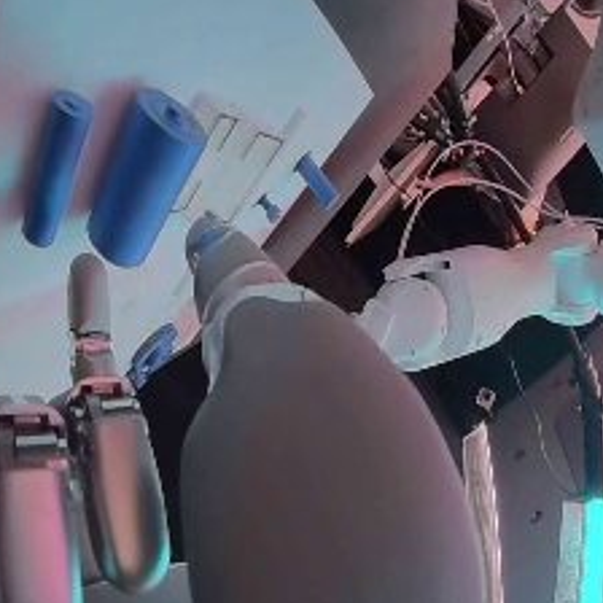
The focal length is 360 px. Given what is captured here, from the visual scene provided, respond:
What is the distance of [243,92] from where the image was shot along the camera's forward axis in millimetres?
190

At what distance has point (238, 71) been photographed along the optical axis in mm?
173

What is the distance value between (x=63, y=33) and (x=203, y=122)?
0.09 m

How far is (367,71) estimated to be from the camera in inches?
13.06

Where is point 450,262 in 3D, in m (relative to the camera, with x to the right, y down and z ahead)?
(0.189, -0.041, 0.454)

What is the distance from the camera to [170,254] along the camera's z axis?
0.840 feet

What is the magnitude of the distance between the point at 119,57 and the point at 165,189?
0.145 feet

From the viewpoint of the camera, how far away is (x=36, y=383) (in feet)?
0.66

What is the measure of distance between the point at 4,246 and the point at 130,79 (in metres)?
0.08

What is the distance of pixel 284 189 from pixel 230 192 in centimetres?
13.5

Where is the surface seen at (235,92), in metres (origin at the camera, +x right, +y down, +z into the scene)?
(-0.030, -0.090, 0.184)

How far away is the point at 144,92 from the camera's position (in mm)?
123

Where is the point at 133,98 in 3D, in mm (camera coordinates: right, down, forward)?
(-62, -68, 127)

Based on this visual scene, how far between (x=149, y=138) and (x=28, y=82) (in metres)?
0.05

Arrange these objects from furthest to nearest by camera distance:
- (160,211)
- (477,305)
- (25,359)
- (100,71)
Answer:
(477,305) → (25,359) → (160,211) → (100,71)

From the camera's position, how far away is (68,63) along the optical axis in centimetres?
9.1

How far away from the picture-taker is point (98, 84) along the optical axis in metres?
0.11

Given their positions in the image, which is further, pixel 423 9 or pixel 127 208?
pixel 423 9

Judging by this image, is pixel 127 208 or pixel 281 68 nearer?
pixel 127 208

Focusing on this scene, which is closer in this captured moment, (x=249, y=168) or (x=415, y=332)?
(x=249, y=168)

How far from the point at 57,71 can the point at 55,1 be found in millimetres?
20

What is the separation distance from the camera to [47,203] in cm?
10.3

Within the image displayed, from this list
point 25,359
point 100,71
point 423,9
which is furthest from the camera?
point 423,9
